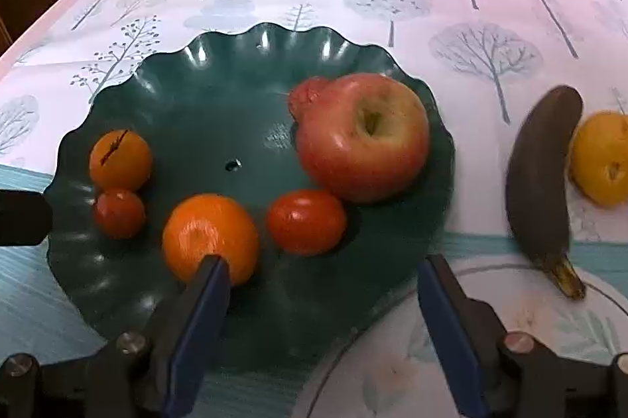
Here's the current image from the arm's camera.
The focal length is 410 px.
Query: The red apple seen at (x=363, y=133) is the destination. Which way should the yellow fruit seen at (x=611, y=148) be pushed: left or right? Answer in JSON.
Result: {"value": "left"}
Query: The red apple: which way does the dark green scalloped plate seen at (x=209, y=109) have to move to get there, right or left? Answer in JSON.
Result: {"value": "right"}
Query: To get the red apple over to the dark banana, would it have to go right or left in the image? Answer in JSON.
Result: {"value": "right"}
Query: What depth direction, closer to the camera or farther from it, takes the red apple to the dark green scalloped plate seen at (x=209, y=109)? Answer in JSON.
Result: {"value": "farther"}
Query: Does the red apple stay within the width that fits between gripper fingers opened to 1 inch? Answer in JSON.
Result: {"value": false}
